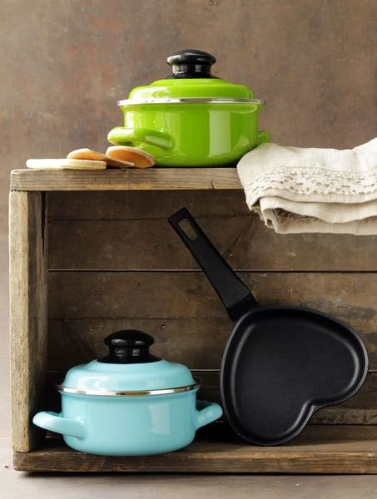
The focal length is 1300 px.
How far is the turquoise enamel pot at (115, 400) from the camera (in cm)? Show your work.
Opposite edges: (78, 451), (179, 363)
Real span across the line of sight: about 15.4 cm
Span in the image = sqrt((179 - 78)^2 + (451 - 363)^2) = 134 px
Depth = focal length * real span / span in the image = 1300 * 15.4 / 134 = 149.4 cm
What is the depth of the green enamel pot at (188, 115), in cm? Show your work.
Opposite edges: (107, 136), (269, 136)
Real span across the line of sight: about 18.7 cm
Span in the image = 269 - 107 = 162 px
Depth = focal length * real span / span in the image = 1300 * 18.7 / 162 = 150.1 cm
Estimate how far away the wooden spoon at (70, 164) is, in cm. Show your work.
Opposite edges: (25, 163), (106, 165)
Real span across the line of sight: about 9.1 cm
Span in the image = sqrt((106 - 25)^2 + (165 - 163)^2) = 81 px
Depth = focal length * real span / span in the image = 1300 * 9.1 / 81 = 146.0 cm
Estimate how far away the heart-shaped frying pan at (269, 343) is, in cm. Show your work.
Opposite edges: (168, 221), (367, 367)
Real span across the line of sight: about 30.4 cm
Span in the image = sqrt((367 - 168)^2 + (367 - 221)^2) = 247 px
Depth = focal length * real span / span in the image = 1300 * 30.4 / 247 = 160.0 cm
